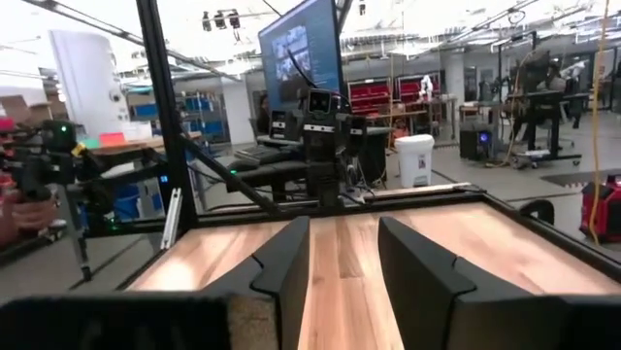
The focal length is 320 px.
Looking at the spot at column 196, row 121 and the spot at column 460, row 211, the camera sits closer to the spot at column 460, row 211.
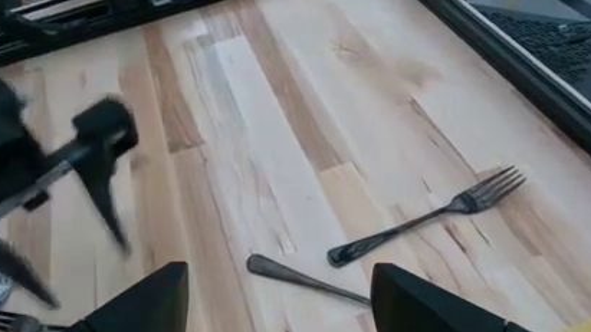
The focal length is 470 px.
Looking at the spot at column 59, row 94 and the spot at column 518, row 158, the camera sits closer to the spot at column 518, row 158.
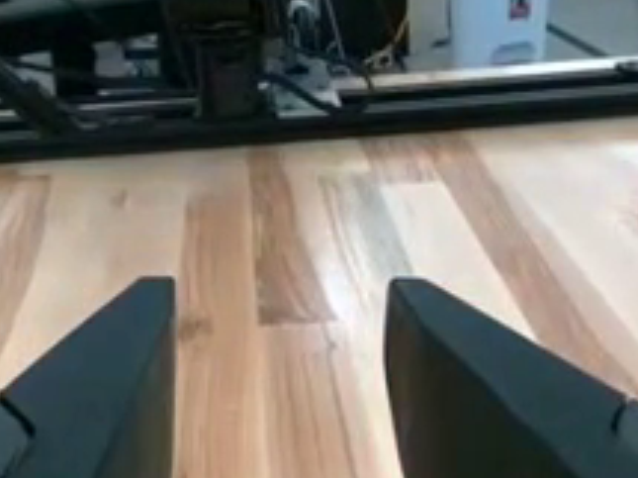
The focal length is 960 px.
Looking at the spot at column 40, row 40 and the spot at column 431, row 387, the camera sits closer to the spot at column 431, row 387.
